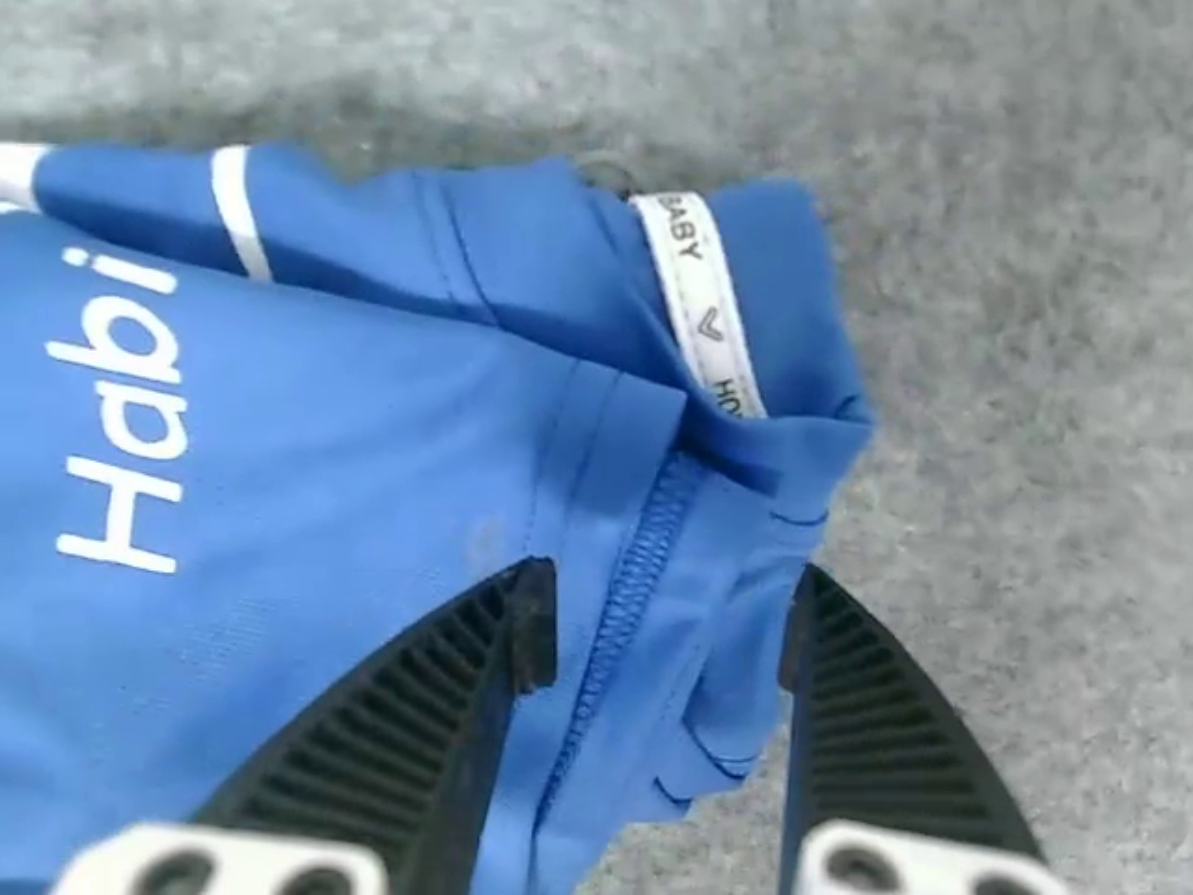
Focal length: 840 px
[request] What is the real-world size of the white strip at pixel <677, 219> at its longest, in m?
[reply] It measures roughly 0.037 m.
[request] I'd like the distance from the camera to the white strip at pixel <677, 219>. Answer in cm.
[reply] The camera is 13.3 cm from the white strip at pixel <677, 219>.
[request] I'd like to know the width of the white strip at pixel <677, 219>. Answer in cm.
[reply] 1.1 cm wide.
